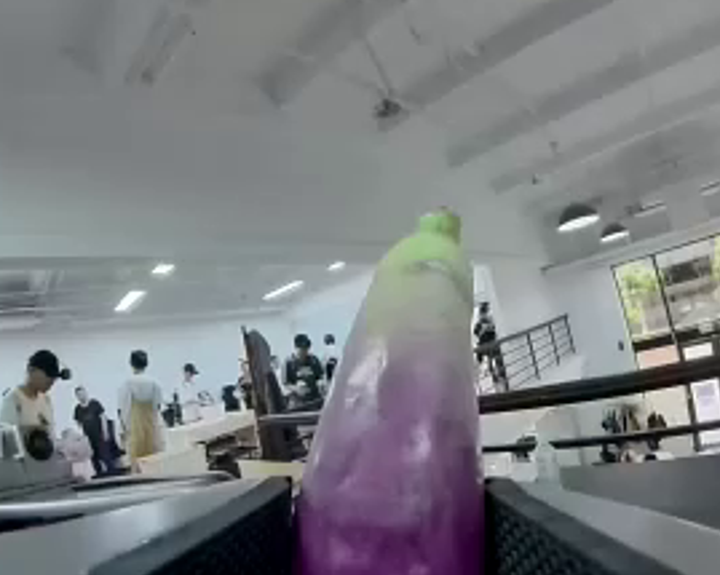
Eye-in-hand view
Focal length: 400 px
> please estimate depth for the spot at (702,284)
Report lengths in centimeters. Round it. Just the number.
655
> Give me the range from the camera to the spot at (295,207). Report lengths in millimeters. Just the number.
3489
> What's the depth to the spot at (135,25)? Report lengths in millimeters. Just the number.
2080
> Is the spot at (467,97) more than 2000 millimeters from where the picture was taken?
Yes.
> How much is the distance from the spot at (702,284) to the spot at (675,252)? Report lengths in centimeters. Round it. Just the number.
87
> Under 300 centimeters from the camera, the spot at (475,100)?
No.
